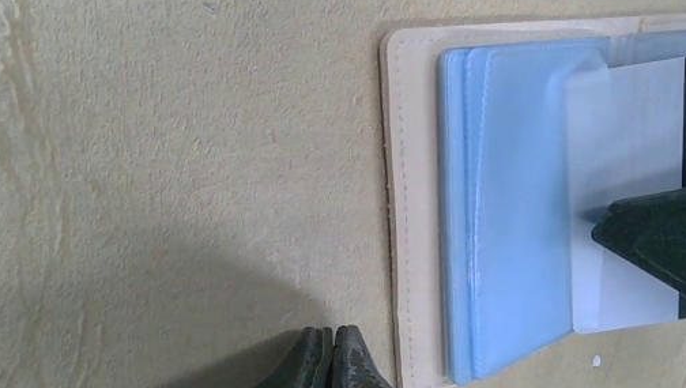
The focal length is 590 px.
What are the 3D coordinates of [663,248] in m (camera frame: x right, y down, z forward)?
(0.089, 0.015, 0.157)

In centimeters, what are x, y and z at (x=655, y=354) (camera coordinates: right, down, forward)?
(13.5, 6.9, 24.2)

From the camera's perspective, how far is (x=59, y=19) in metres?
0.110

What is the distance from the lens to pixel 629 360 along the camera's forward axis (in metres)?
0.232

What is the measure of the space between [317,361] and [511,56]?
0.098m

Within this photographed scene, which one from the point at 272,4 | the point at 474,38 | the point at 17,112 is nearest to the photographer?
the point at 17,112

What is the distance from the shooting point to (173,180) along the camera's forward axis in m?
0.125

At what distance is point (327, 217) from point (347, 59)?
0.038 meters

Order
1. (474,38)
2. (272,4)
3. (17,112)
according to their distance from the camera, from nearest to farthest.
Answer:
(17,112)
(272,4)
(474,38)

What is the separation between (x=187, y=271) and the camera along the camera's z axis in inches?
5.10

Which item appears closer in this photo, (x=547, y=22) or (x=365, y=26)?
(x=365, y=26)

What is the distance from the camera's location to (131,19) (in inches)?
4.57

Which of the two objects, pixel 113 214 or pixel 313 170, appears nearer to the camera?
pixel 113 214

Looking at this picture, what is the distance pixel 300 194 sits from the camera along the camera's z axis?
0.462 feet

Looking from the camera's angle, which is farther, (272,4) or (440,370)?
(440,370)

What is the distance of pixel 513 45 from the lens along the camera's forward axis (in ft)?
0.528

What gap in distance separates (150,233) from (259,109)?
0.117 ft

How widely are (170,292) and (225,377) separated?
0.026 meters

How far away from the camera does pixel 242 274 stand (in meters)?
0.136

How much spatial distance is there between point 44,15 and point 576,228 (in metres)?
0.149

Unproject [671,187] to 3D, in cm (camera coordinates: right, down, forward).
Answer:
(10.0, -0.2, 17.4)

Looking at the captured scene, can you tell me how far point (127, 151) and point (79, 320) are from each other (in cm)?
3.6

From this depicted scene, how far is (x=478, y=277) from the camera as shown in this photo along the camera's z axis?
0.544 feet
